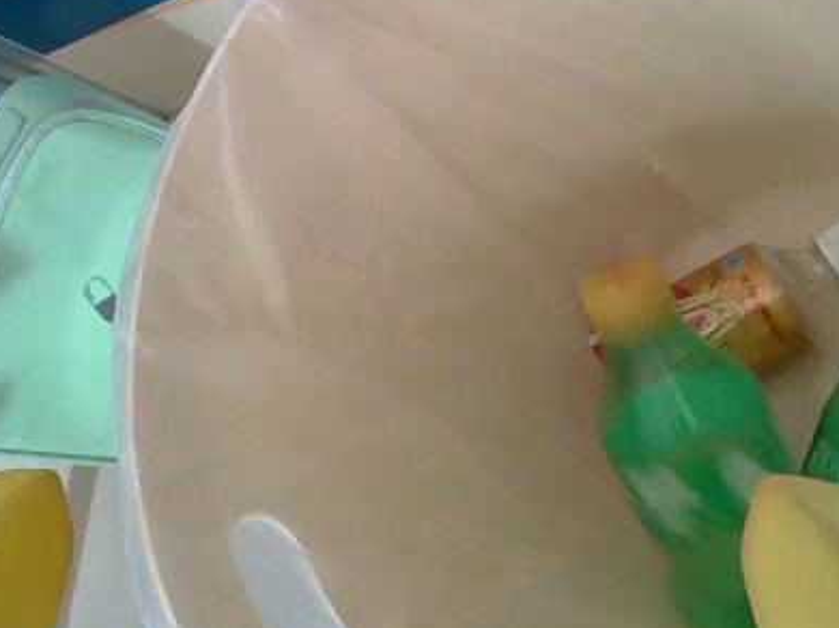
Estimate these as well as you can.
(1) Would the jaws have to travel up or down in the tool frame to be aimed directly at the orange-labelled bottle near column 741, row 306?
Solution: down
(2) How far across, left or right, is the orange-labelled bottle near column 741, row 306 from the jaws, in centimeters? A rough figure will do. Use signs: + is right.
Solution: +15
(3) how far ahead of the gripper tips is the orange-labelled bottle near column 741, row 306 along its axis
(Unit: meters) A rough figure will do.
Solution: 0.25
